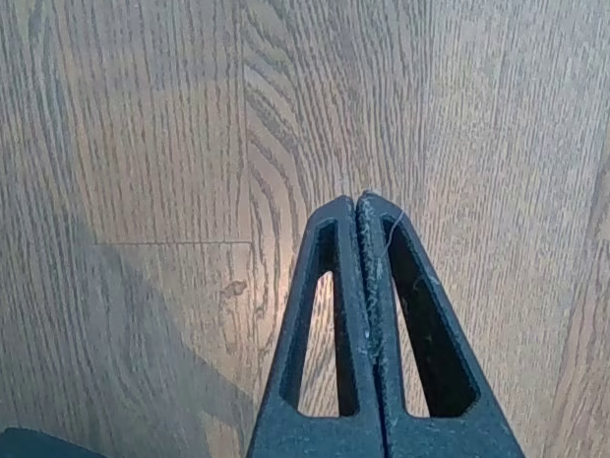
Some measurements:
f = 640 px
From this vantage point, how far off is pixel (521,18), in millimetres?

405 millimetres

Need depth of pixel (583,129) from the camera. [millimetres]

431 millimetres

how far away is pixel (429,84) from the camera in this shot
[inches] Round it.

17 inches

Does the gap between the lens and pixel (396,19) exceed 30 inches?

no

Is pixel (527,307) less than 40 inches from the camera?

yes

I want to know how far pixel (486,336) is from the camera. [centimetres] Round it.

49 centimetres

